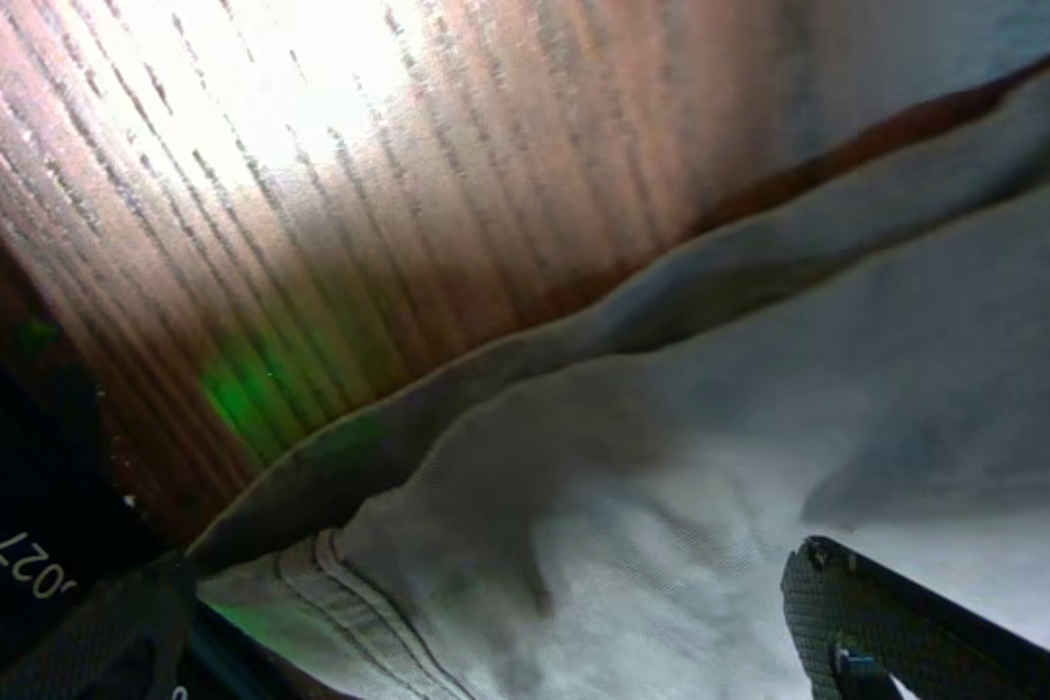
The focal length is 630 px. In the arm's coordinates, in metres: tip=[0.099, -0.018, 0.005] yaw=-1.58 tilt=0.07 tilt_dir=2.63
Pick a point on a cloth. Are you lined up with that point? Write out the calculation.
Cloth: at (520, 537)
Where the gripper would land: (485, 519)
Offset right in the picture ≈ 0.005 m
Offset up in the picture ≈ -0.004 m
Picture right, in the arm's axes = (cos(yaw), sin(yaw)) = (cos(-1.58), sin(-1.58)) = (-0.009, -1.000)
Picture up, in the arm's axes = (-sin(yaw), cos(yaw)) = (1.000, -0.009)
Move = offset right × picture right + offset up × picture up = 0.005 × (-0.009, -1.000) + (-0.004) × (1.000, -0.009) = (-0.004, -0.005) m
Goal = tip + move = (0.099, -0.018) + (-0.004, -0.005) = (0.095, -0.023) m
Length of the move = √((-0.004)² + (-0.005)²) = 0.006 m
Lined up (within 0.02 m)? 0.006 < 0.02, so yes
